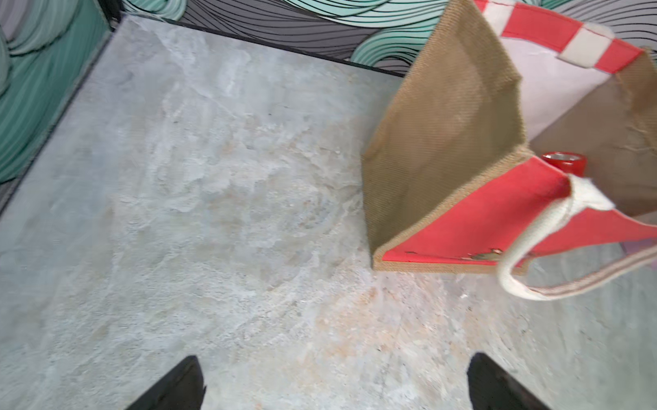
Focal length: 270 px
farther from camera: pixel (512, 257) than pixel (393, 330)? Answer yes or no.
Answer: No
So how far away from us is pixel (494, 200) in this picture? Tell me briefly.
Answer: Somewhere near 8.8 inches.
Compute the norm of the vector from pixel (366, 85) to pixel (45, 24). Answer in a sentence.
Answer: That's roughly 18.9 inches.
